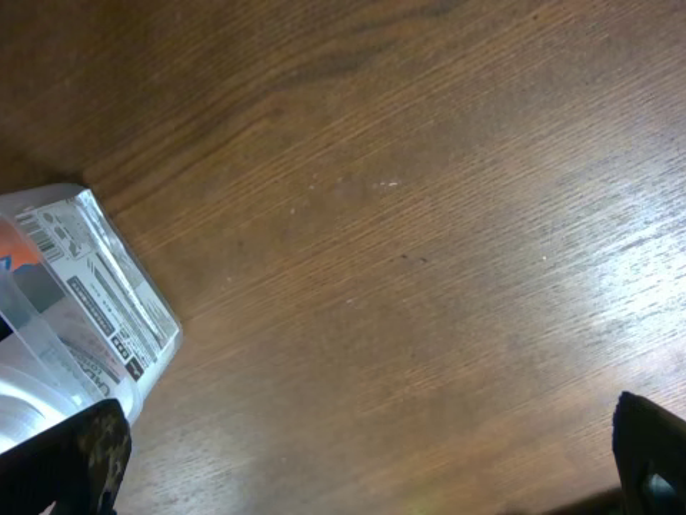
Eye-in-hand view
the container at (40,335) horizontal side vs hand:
left
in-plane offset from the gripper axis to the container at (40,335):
left 12.0 centimeters, down 3.0 centimeters
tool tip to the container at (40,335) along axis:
7.5 centimeters
